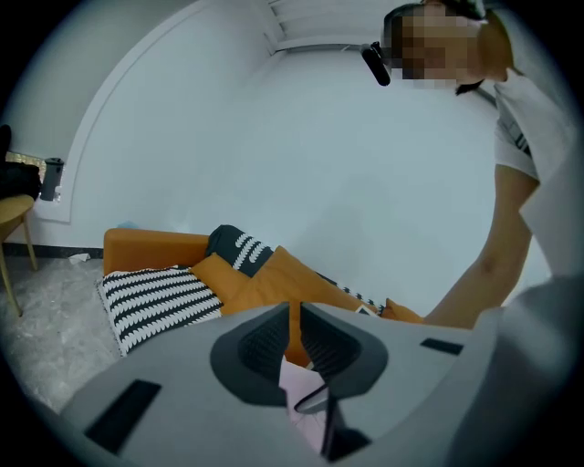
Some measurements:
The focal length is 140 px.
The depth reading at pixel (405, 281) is 533 mm.
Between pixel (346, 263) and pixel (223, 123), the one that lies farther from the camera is pixel (223, 123).
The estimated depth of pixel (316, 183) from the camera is 716 mm.
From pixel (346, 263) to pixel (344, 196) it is 335 mm.
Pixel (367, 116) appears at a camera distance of 631 mm.
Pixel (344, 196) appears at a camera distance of 663 mm.
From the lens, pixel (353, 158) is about 657 mm away.
